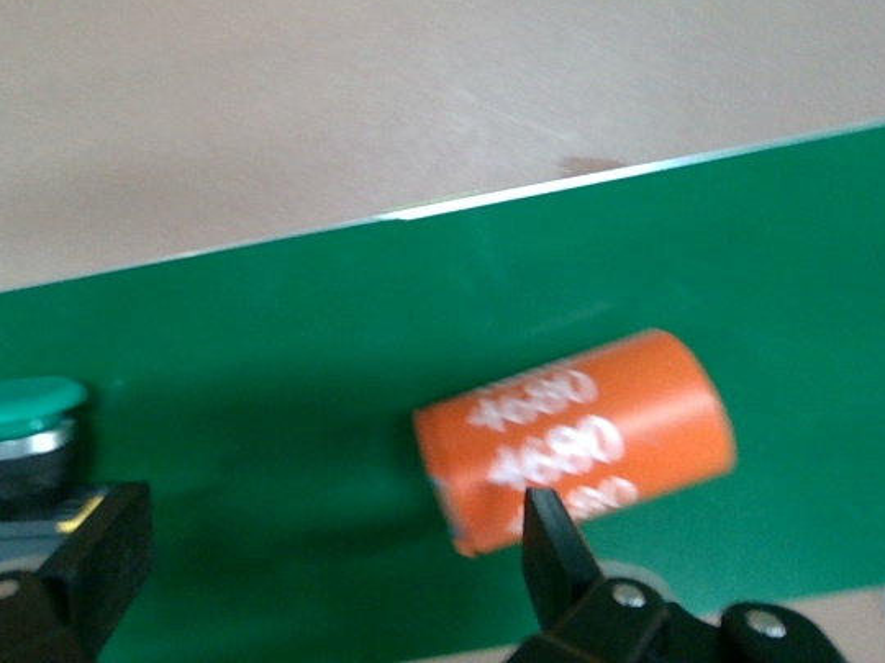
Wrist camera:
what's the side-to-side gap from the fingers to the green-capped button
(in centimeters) left 10.7 cm
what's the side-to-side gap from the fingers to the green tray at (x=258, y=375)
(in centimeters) left 3.1 cm
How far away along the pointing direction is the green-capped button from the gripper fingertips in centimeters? about 4.5 cm
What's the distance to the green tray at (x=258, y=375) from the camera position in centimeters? about 21.4 cm
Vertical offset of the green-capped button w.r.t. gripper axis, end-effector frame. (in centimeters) up 1.0 cm
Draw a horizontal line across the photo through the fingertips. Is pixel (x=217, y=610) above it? no
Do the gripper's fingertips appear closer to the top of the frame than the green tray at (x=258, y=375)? no
